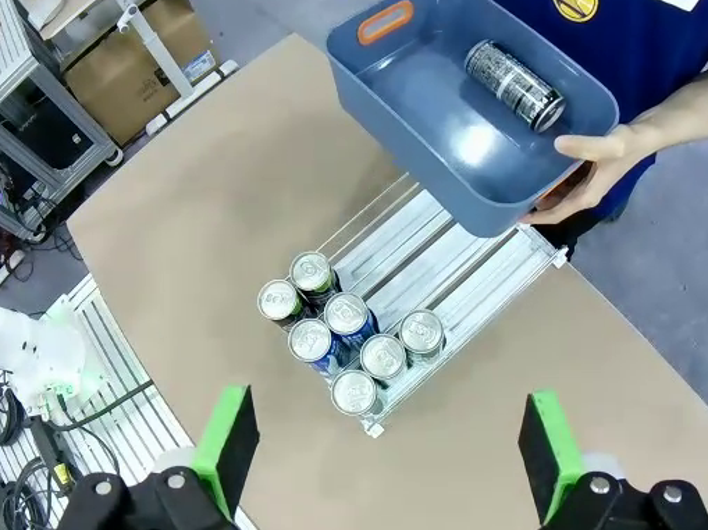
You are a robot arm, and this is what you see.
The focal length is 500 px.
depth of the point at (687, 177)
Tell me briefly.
Looks like 154.9 centimeters.

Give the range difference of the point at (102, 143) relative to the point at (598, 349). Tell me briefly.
The point at (102, 143) sits 117.7 centimeters further back.

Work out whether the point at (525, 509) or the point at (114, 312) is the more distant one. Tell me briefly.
The point at (114, 312) is deeper.

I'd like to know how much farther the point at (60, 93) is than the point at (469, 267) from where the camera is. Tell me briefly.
Roughly 81.2 centimeters.

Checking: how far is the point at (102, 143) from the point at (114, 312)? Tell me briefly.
Around 133.4 centimeters.

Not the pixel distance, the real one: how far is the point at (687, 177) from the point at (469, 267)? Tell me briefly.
It comes to 139.4 centimeters.

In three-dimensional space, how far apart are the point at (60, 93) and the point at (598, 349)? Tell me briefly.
They're about 182.9 centimeters apart.

